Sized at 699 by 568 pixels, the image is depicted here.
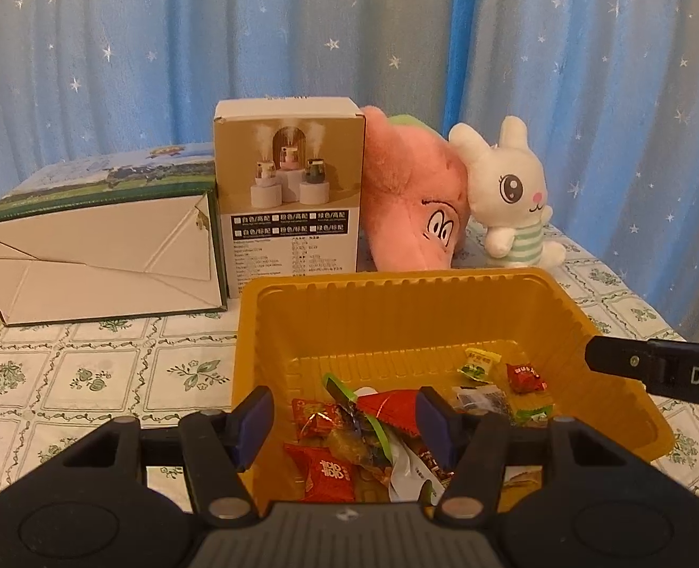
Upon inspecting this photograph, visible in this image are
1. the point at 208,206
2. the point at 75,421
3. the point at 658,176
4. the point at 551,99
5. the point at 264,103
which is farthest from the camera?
the point at 658,176

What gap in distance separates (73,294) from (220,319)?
0.519 feet

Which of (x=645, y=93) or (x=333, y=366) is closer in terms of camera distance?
(x=333, y=366)

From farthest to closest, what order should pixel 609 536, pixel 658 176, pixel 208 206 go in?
pixel 658 176
pixel 208 206
pixel 609 536

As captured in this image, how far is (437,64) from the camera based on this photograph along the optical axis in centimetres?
49.2

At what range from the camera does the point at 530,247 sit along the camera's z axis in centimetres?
40.8

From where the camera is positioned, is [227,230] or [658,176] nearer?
[227,230]

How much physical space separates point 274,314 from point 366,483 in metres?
0.148

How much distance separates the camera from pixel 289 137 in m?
0.324

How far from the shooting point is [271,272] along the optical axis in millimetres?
392

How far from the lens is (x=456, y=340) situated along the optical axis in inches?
13.77

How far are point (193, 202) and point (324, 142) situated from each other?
12.4 cm

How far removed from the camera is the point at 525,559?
0.044 m

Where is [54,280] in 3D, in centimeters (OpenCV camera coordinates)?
(-29.0, -0.6, 31.3)

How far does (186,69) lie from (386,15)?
1.172 ft

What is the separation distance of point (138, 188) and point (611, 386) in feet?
1.388

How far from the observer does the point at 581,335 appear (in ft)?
0.920

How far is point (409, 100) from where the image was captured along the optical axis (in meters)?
0.520

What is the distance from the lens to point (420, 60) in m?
0.486

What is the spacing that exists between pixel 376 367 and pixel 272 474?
14.9 centimetres

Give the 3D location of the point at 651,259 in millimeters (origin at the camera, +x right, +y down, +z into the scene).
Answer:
(660, -59, 682)

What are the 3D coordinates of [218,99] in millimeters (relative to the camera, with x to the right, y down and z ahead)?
(-223, -318, 602)

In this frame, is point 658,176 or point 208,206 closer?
point 208,206
